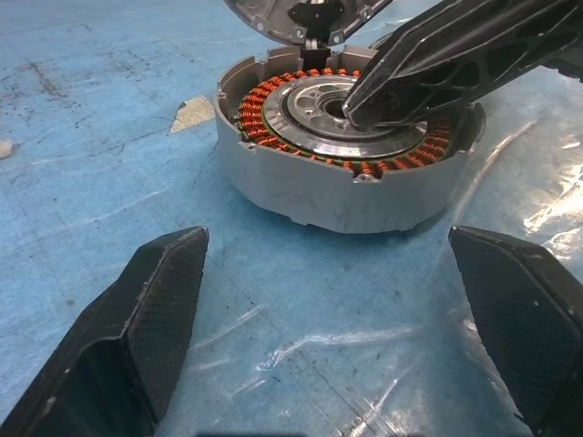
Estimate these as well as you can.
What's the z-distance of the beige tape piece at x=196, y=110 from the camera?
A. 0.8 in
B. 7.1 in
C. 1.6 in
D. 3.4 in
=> B
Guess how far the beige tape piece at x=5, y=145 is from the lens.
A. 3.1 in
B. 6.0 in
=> B
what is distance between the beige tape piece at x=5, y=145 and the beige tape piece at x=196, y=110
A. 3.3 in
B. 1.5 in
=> A
